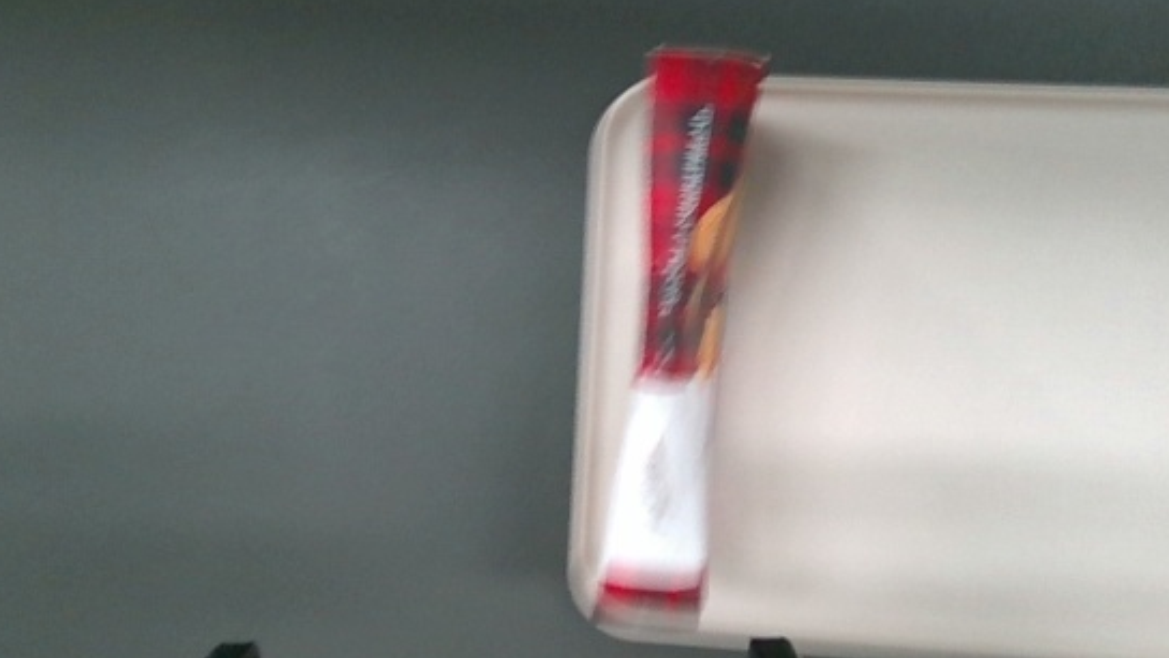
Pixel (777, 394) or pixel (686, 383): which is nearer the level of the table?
Pixel (777, 394).
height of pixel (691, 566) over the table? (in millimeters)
103 mm.
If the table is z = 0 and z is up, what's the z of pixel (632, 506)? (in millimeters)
105 mm.
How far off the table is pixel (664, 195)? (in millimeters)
100 mm.
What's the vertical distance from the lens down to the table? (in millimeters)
411 mm.
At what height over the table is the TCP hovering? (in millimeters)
254 mm.
